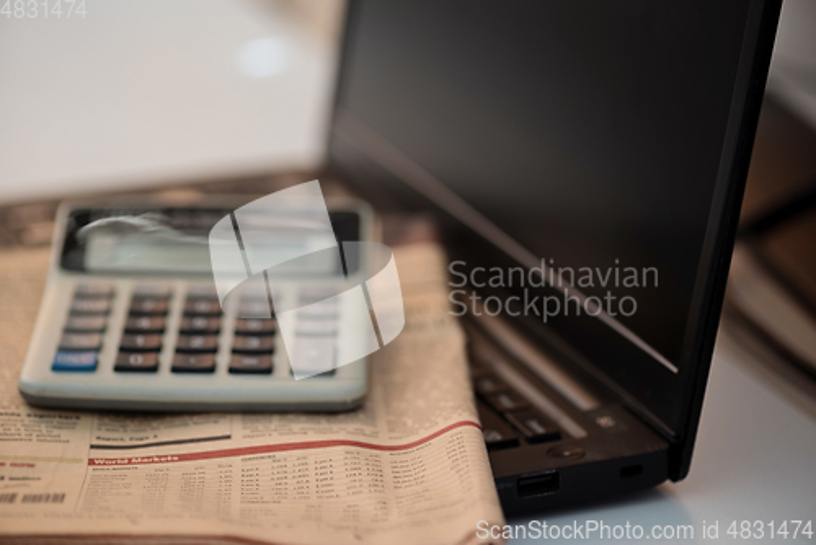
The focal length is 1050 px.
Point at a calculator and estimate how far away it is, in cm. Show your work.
Pixel: (180, 317)
Edge pixels: (39, 307), (366, 317)
Span in the image = √((366 − 39)² + (317 − 307)²) = 327 px
Physical span ≈ 10.3 cm
Distance from the camera = focal length × physical span ÷ span in the image = 1050 × 10.3 ÷ 327 = 33.1 cm
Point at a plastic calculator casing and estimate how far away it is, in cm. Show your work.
Pixel: (164, 377)
Edge pixels: (33, 338), (366, 364)
Span in the image = √((366 − 33)² + (364 − 338)²) = 334 px
Physical span ≈ 10.1 cm
Distance from the camera = focal length × physical span ÷ span in the image = 1050 × 10.1 ÷ 334 = 31.8 cm
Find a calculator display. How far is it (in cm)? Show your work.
Pixel: (175, 240)
Edge pixels: (64, 243), (358, 237)
Span in the image = √((358 − 64)² + (243 − 237)²) = 294 px
Physical span ≈ 10.0 cm
Distance from the camera = focal length × physical span ÷ span in the image = 1050 × 10.0 ÷ 294 = 35.7 cm
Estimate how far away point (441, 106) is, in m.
0.388
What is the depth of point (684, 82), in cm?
28.4
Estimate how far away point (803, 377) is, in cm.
36.2
